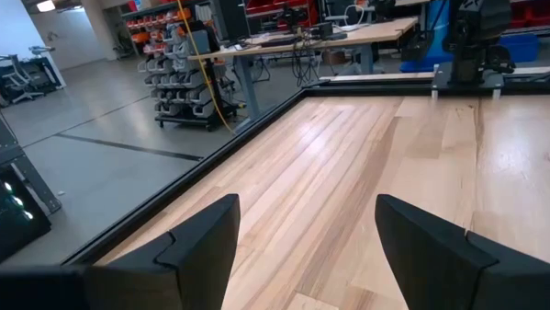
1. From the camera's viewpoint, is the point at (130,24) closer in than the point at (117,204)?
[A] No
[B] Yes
A
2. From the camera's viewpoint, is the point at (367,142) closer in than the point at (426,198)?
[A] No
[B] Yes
A
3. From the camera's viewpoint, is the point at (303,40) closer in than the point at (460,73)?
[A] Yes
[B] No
B
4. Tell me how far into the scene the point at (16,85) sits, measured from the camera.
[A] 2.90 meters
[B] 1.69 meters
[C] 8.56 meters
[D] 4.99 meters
D
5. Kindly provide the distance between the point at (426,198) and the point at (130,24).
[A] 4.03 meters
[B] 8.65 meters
A
